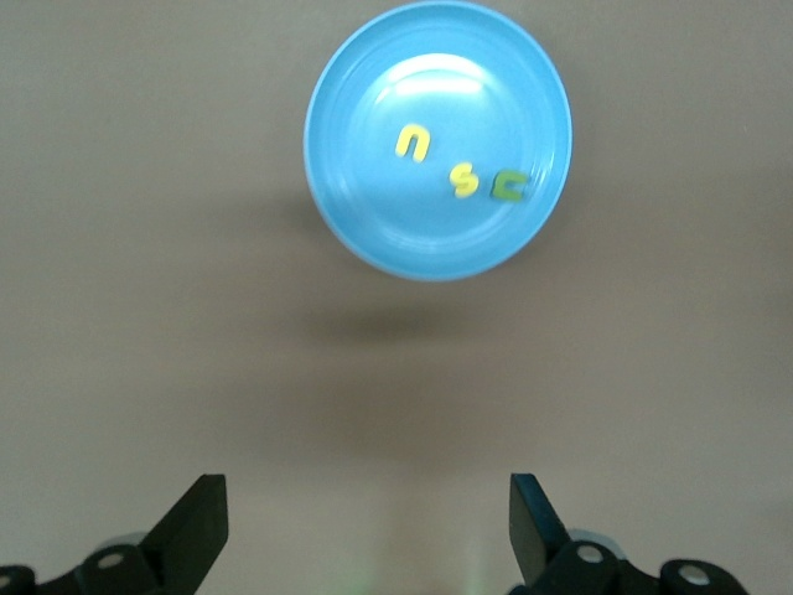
<question>How far are you from the blue plate at x=439, y=136? Measure from the fingertips. (Unit: meters) Answer in a sentence.</question>
<answer>It's 0.282 m.</answer>
